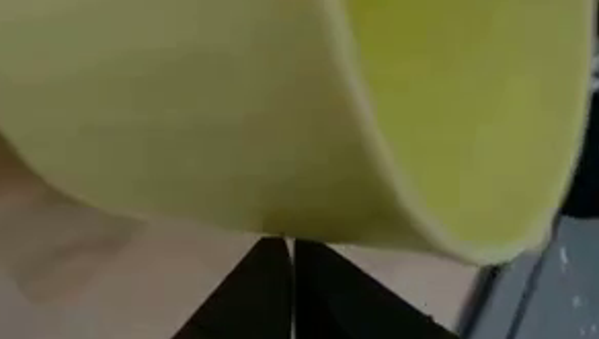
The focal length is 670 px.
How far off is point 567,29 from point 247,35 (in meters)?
0.079

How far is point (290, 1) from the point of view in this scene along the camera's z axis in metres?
0.071

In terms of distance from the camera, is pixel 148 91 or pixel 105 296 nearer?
pixel 148 91

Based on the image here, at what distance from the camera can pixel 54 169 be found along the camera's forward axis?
0.387ft

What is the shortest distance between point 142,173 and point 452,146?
59mm

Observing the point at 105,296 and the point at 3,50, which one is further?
the point at 105,296

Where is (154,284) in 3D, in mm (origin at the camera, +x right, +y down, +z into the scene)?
(-37, 29, 165)

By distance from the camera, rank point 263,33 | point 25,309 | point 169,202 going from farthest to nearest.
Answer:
1. point 25,309
2. point 169,202
3. point 263,33

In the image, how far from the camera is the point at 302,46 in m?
0.072

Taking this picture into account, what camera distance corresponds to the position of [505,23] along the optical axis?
13.4 centimetres

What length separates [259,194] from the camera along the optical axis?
0.091 m

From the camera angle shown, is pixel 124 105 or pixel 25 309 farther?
pixel 25 309

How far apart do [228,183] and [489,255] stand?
3.8cm

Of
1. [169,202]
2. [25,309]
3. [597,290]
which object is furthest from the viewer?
[597,290]

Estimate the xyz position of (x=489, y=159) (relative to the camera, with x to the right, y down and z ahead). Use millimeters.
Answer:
(34, -2, 123)

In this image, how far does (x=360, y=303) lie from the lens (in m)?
0.079

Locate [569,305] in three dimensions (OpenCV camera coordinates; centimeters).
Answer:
(108.6, 54.9, 281.7)

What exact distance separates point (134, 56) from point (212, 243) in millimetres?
99

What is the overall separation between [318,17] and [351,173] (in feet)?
0.064

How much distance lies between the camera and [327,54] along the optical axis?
0.071 metres

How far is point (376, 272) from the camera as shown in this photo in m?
0.247

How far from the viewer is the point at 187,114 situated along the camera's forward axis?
3.43 inches
